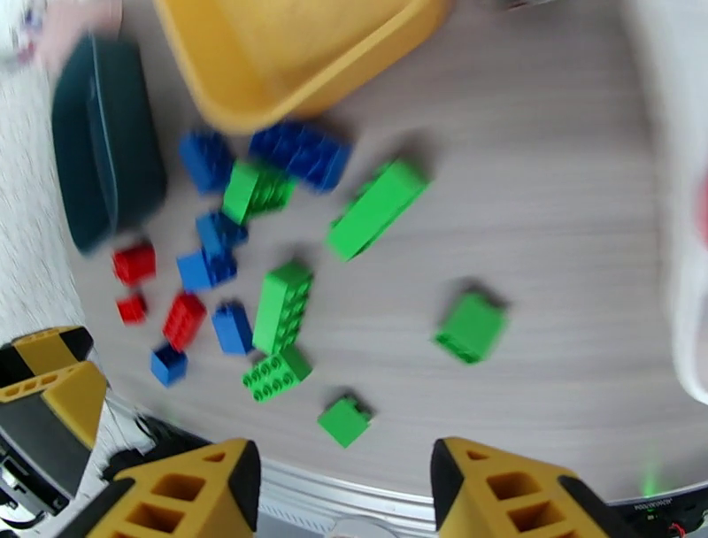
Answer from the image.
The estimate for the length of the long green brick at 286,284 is 7 centimeters.
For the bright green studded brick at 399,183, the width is 2 centimeters.
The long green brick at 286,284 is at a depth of 24 centimeters.
